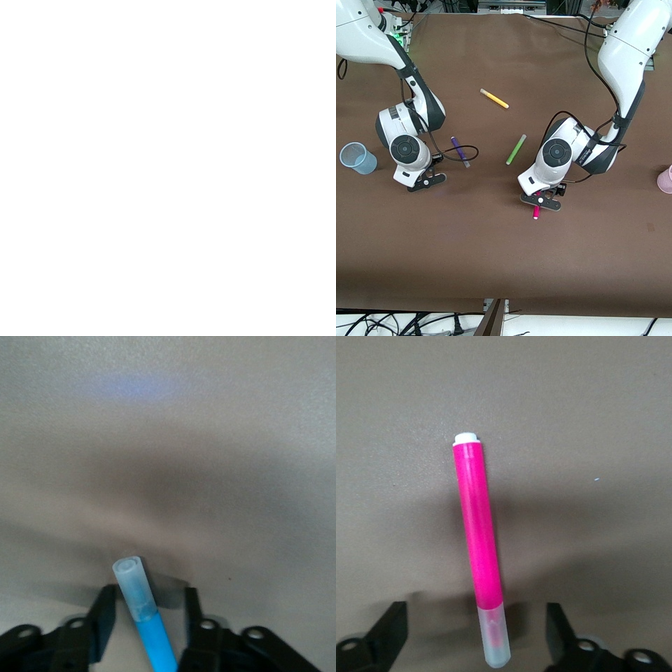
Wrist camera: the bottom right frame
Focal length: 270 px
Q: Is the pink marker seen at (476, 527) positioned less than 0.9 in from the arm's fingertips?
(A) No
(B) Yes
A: A
